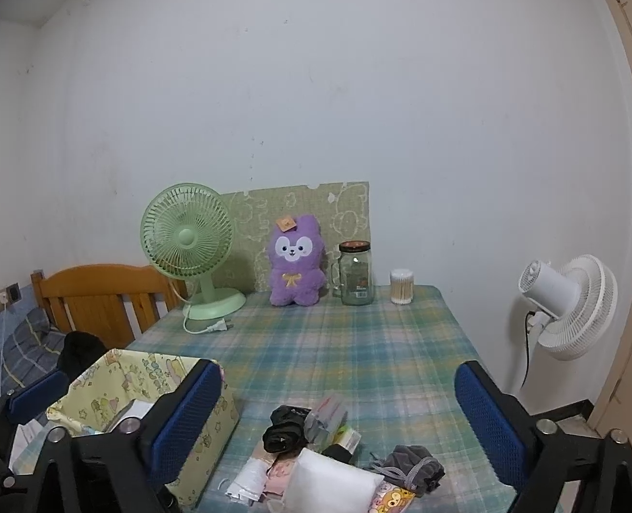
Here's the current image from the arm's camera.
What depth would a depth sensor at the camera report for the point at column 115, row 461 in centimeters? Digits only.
5
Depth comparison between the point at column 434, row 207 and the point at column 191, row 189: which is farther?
point at column 434, row 207
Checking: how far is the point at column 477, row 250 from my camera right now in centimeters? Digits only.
73
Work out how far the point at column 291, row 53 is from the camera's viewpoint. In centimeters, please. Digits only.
66
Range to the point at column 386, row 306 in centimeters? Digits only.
65
